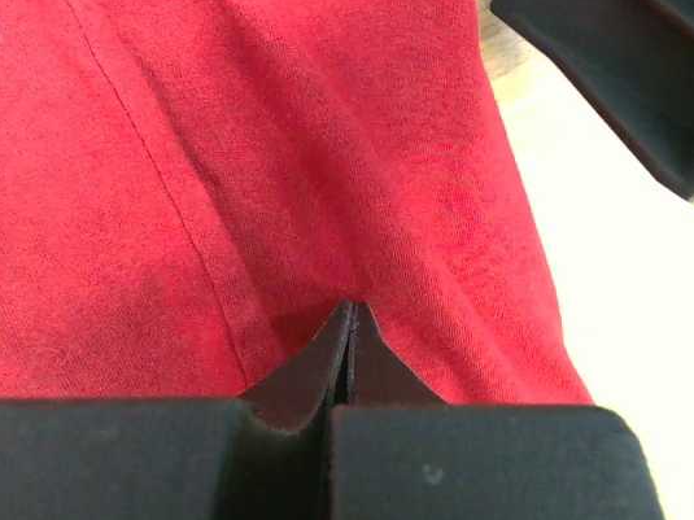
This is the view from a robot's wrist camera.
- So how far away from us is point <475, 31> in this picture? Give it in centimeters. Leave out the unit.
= 14.0
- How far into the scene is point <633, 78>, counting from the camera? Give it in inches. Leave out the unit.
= 4.0
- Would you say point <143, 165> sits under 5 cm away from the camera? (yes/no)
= No.
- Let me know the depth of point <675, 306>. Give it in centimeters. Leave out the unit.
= 22.5
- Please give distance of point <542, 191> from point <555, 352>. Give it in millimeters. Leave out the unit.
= 57
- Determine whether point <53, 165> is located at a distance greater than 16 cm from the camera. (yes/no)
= No.
